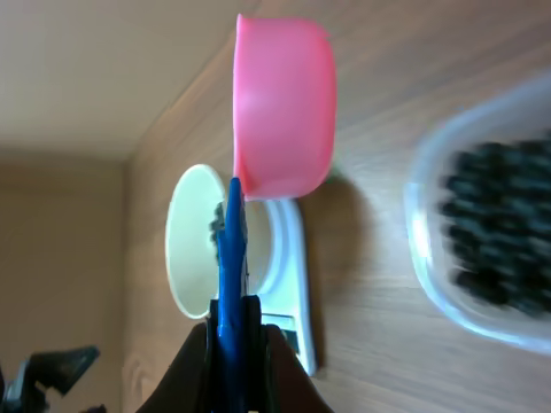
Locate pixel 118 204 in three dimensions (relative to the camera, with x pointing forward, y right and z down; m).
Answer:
(1.098, -0.480, -0.005)

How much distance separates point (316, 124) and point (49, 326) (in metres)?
1.092

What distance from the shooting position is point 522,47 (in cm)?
25.0

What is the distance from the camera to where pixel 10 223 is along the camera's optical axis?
94.1 centimetres

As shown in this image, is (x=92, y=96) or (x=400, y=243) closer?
(x=400, y=243)

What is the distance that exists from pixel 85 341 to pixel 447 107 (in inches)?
41.95

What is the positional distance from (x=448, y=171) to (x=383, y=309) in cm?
15.0

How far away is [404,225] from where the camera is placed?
31.2 cm

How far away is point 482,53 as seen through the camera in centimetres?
27.0

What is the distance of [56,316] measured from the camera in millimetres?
964

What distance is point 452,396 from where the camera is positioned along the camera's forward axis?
27.3 centimetres

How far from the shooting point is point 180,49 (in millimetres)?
606

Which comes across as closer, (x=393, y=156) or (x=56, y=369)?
(x=393, y=156)

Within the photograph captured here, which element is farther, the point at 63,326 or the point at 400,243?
the point at 63,326

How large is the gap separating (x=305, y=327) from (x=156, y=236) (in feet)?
1.805

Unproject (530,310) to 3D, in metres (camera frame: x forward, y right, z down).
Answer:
(0.188, 0.121, 0.049)

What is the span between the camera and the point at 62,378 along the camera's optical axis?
0.428 metres

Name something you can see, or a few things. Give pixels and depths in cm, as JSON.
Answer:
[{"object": "tub", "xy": [519, 230], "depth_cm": 20.0}]
